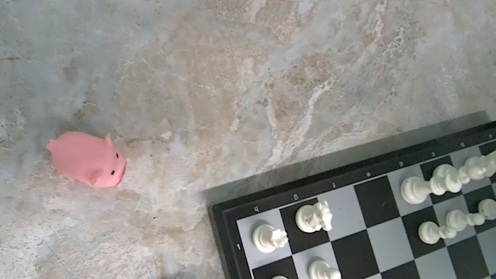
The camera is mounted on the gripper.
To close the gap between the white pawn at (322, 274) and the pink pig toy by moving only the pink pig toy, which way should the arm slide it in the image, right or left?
right

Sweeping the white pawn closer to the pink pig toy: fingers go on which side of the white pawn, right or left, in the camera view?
right

